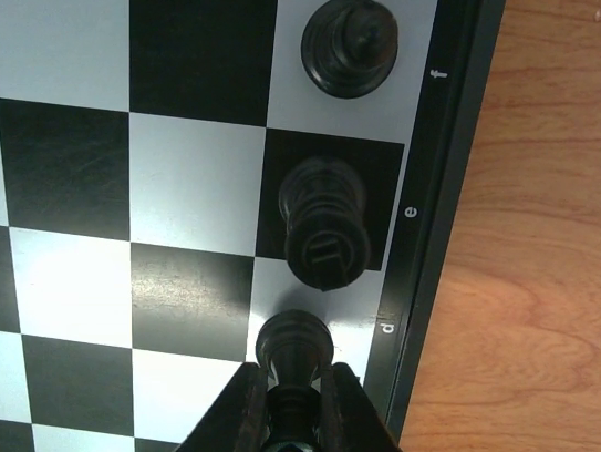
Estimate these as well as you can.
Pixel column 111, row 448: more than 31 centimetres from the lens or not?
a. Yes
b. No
b. No
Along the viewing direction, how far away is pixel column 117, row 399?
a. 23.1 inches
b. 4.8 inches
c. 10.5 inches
b. 4.8 inches
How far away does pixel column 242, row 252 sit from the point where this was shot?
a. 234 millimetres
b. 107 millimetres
b. 107 millimetres
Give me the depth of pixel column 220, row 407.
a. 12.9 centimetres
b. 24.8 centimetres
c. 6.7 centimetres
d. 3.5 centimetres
c. 6.7 centimetres
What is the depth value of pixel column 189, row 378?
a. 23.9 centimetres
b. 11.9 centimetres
b. 11.9 centimetres
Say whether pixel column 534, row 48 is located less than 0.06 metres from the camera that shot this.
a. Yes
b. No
b. No
